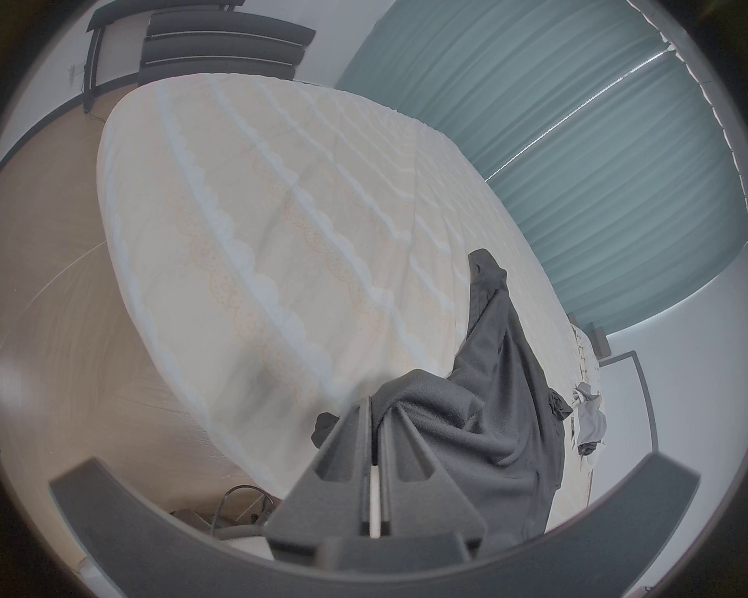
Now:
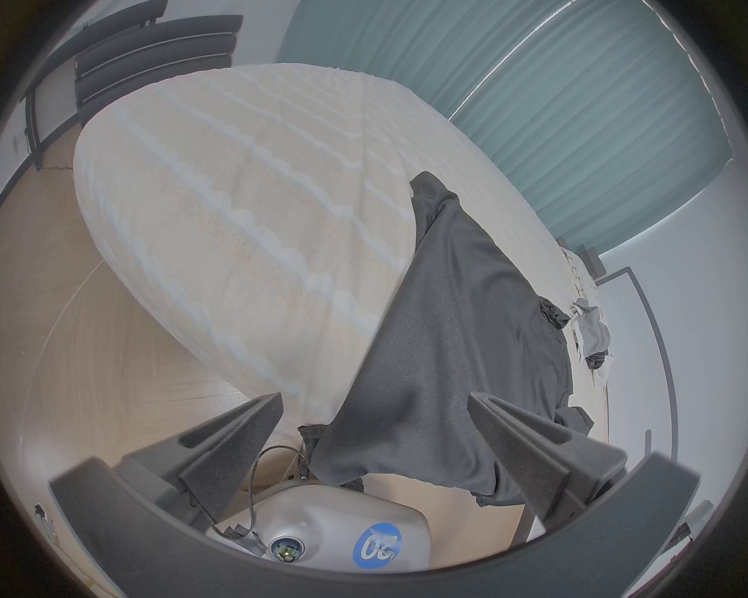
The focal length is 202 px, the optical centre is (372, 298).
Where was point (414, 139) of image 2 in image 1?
[458, 205]
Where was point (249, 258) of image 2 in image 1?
[264, 349]
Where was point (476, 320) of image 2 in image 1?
[491, 429]
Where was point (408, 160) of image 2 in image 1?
[452, 231]
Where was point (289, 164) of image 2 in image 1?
[332, 222]
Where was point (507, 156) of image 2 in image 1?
[533, 226]
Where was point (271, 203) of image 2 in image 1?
[303, 274]
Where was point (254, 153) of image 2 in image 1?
[294, 198]
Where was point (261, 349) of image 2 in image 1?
[264, 457]
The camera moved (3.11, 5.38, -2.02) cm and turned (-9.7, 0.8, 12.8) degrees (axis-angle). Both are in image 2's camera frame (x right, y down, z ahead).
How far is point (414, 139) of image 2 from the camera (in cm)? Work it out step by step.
Same point in image 1: (458, 205)
Lens distortion: too large to triangulate
Depth ≈ 38.3 cm
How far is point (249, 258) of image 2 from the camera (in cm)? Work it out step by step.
Same point in image 1: (264, 349)
Lens distortion: too large to triangulate
Depth ≈ 13.1 cm
